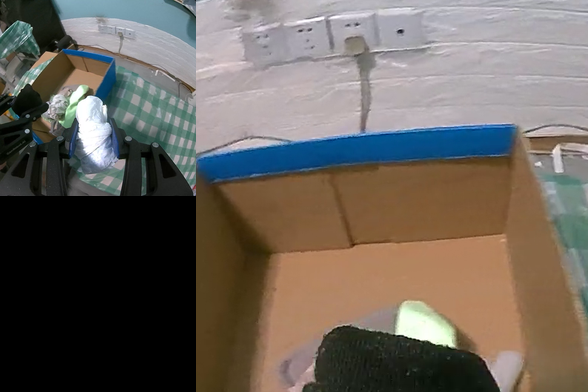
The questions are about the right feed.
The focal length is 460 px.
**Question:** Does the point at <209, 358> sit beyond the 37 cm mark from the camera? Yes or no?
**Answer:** No.

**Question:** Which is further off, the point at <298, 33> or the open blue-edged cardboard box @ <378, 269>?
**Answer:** The point at <298, 33>.

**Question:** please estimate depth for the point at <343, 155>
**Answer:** 30.5 cm.

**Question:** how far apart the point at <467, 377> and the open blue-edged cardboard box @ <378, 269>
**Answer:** 27.1 cm.

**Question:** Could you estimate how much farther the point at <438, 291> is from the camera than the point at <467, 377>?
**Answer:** 24.9 cm.

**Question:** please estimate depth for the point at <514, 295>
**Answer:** 32.3 cm.

